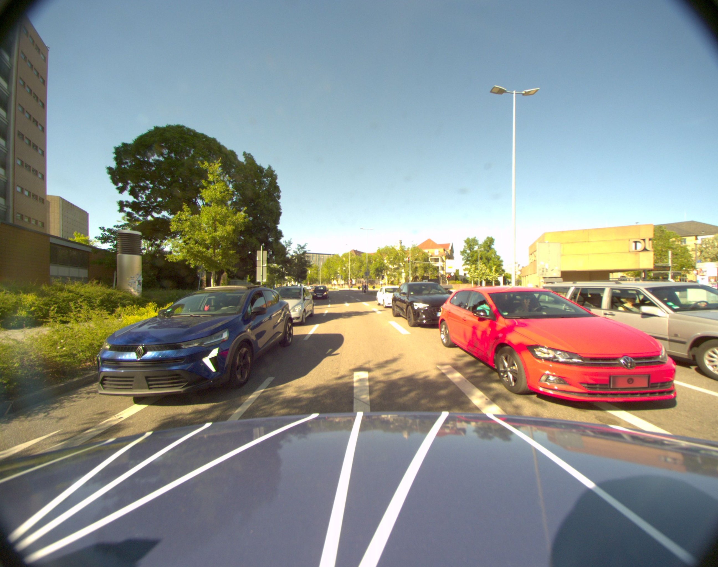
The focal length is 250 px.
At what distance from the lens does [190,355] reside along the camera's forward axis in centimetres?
320

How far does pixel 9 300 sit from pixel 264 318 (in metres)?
10.8

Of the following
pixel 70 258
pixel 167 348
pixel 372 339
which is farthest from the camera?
pixel 70 258

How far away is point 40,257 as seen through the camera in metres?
16.8

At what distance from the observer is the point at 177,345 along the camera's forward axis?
326 centimetres

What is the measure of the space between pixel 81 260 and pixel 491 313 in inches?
1246

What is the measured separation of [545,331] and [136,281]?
1717 cm

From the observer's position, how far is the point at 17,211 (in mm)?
32666

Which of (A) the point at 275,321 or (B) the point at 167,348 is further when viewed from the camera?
(A) the point at 275,321

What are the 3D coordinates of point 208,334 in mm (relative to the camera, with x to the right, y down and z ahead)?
(-2183, 693, 3627)

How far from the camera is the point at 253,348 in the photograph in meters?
4.49

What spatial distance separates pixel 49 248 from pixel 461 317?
27.0 metres

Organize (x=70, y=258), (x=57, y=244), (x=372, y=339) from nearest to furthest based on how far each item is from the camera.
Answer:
1. (x=372, y=339)
2. (x=57, y=244)
3. (x=70, y=258)

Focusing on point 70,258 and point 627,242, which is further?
point 627,242

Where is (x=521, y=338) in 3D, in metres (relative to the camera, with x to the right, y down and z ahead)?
(2.14, 0.69, 3.35)

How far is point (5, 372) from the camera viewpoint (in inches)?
141

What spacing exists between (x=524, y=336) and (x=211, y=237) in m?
10.7

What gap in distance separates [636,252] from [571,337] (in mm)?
35655

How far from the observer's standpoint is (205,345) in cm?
337

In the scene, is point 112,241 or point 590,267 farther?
point 590,267

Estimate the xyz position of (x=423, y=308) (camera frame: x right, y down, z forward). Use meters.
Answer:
(2.12, 0.74, 8.40)

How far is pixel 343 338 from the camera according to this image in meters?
7.93

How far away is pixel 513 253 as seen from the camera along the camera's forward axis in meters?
13.9
